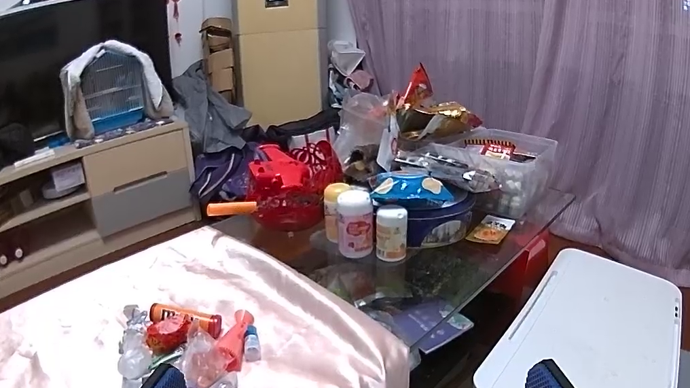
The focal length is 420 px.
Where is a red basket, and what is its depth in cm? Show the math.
Position in the image: (291, 207)
Endpoints: (257, 208), (341, 169)
Span in pixels = sqrt((341 - 257)**2 + (208 - 169)**2) = 93 px
True span ~ 17.1 cm
Distance from the camera = focal length * true span / span in pixels = 420 * 17.1 / 93 = 77.2 cm
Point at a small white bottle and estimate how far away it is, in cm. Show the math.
Position in the image: (389, 217)
Endpoints: (392, 206), (392, 261)
Span in pixels = 261 - 206 = 55 px
True span ~ 9.2 cm
Distance from the camera = focal length * true span / span in pixels = 420 * 9.2 / 55 = 70.3 cm
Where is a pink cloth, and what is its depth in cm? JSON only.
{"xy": [27, 379], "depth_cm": 42.0}
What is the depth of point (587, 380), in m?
0.584
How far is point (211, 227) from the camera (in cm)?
80.4
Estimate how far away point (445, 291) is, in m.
0.620
